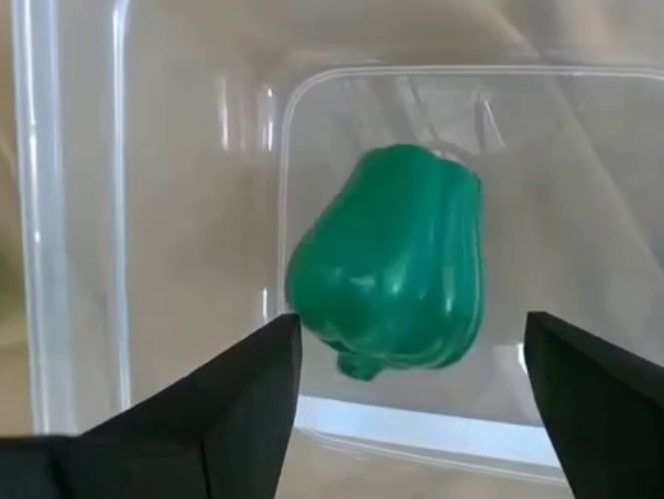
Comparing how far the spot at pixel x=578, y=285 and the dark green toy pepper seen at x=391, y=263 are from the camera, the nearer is the dark green toy pepper seen at x=391, y=263.
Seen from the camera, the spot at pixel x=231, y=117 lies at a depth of 0.160 m.
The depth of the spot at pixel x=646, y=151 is 0.127 m.
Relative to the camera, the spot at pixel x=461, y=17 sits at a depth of 0.138 m.
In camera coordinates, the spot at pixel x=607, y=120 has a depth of 0.129 m.
